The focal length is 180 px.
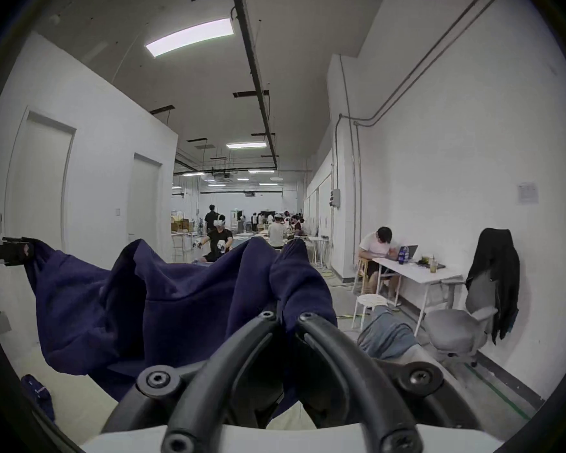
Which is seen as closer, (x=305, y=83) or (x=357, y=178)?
(x=357, y=178)

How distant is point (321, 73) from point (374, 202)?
3916 mm

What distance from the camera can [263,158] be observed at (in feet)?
25.977

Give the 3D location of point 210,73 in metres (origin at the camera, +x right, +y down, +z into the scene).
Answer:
(-2.049, -4.186, 3.644)

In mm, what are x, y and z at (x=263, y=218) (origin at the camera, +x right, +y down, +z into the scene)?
(-765, -301, 6980)

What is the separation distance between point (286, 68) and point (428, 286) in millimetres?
5512

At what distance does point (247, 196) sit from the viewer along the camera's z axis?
7.381m

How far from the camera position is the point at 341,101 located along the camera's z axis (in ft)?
10.535

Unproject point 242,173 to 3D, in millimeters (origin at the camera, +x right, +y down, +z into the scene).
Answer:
(-1690, -2216, 7334)

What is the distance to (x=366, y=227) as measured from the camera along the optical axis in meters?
3.251

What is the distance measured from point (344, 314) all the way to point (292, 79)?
5794 mm

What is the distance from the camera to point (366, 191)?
3218mm

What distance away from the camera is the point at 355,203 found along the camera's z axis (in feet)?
10.757

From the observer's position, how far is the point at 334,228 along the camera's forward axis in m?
4.088

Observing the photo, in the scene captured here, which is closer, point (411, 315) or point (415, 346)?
point (415, 346)

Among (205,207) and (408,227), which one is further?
(205,207)

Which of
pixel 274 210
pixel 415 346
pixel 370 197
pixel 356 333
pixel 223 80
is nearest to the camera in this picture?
pixel 415 346

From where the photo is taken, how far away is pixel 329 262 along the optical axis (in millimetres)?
4368

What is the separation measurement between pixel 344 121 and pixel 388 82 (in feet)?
4.026

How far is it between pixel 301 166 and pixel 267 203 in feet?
7.232

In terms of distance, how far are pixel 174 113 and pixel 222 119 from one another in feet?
6.462

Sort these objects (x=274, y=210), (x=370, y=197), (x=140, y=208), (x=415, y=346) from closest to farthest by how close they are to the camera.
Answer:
1. (x=415, y=346)
2. (x=140, y=208)
3. (x=370, y=197)
4. (x=274, y=210)

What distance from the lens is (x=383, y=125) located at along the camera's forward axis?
8.779ft
